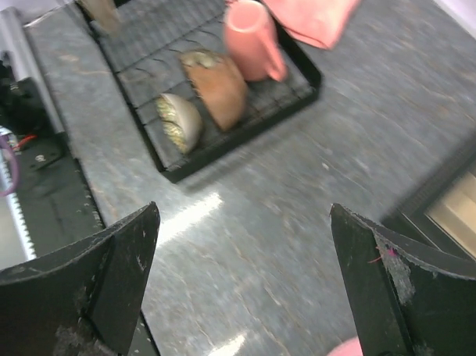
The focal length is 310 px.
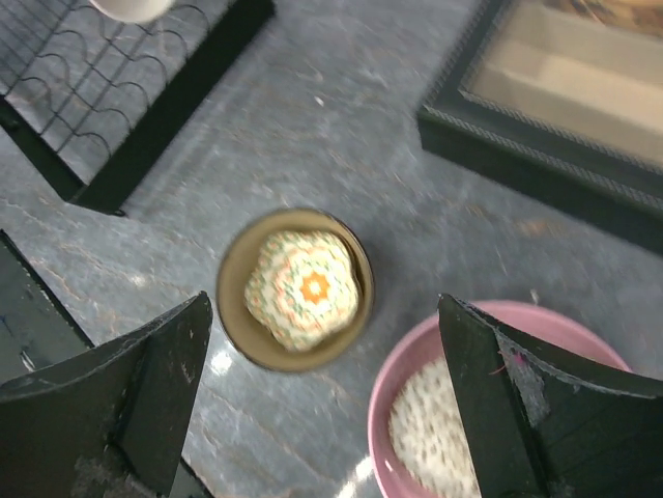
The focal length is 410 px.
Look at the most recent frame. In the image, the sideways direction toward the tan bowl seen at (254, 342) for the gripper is left.
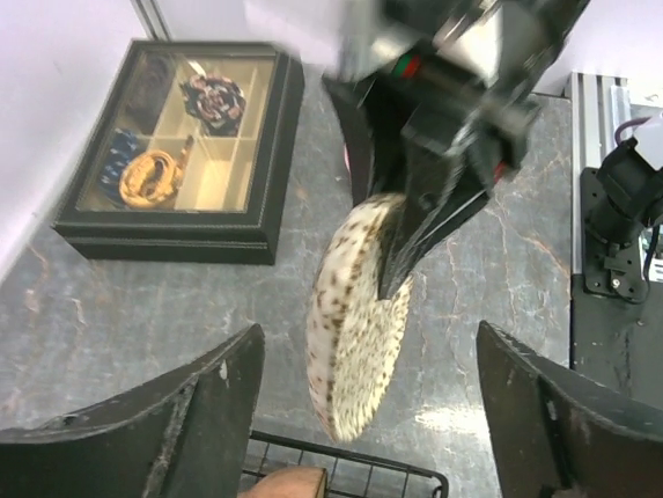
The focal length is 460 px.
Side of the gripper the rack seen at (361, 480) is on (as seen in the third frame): left
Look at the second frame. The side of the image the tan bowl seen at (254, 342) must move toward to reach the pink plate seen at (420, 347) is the right.
